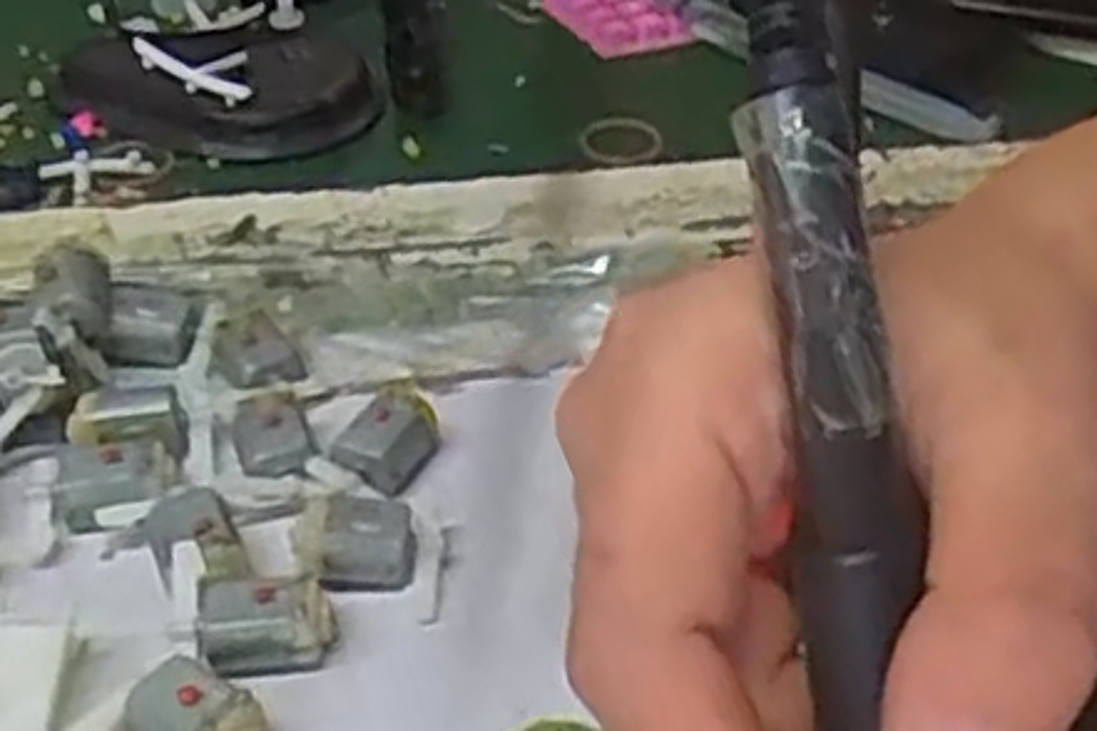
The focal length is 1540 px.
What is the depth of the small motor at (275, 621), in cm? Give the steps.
Edge pixels: (195, 627), (337, 627)
Physical span: about 3.2 cm
Span in pixels = 337 - 195 = 142 px
Depth = focal length * physical span / span in pixels = 1540 * 3.2 / 142 = 34.7 cm
